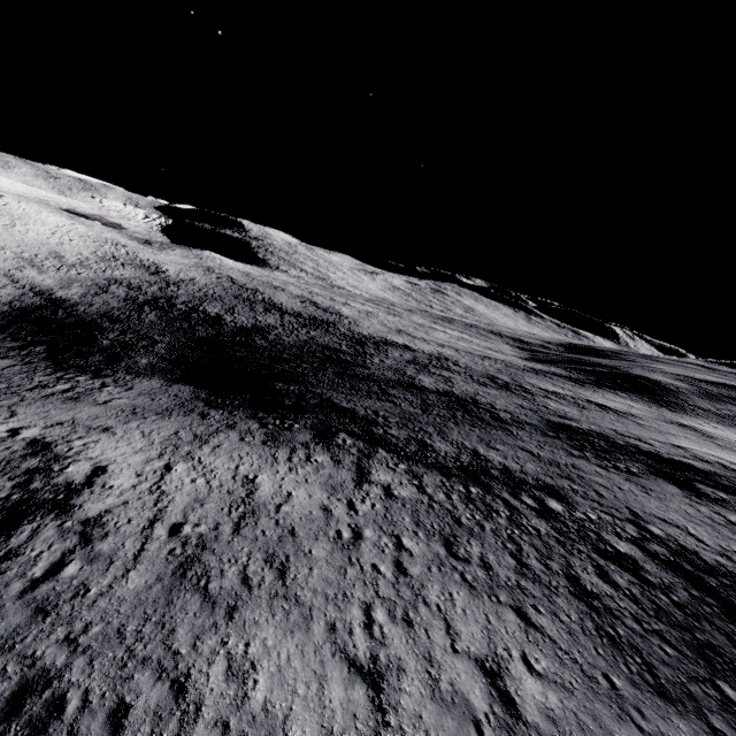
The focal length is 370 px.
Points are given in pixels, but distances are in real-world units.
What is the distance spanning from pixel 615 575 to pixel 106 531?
1873cm

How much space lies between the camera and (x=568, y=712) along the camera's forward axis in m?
8.79

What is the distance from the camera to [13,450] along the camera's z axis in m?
17.7

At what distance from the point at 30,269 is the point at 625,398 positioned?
334ft

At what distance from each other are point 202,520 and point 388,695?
876cm

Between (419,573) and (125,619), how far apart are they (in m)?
8.63

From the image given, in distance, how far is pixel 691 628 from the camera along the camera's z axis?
1209 cm

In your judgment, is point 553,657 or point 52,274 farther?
point 52,274

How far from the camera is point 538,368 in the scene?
74.2 m

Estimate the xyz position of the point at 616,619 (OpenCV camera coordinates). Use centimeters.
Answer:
(818, 825, 1209)

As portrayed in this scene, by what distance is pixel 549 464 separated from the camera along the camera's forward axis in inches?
992

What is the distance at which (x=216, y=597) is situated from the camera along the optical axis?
33.9 ft

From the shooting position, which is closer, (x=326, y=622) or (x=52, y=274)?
(x=326, y=622)

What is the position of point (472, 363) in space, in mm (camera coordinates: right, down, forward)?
(18259, -706, 64562)

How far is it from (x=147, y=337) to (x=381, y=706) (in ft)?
179

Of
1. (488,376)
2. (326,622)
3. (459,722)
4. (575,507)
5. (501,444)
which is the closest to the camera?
(459,722)

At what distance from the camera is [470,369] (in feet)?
192

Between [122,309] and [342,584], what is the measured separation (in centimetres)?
6578

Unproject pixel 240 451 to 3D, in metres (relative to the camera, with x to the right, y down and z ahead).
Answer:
(-7.29, 4.79, 21.12)

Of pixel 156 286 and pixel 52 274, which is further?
pixel 156 286

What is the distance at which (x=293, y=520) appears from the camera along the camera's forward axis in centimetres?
1472

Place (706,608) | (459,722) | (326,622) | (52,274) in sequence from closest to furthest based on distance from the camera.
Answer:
(459,722)
(326,622)
(706,608)
(52,274)

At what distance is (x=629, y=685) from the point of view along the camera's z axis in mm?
9766
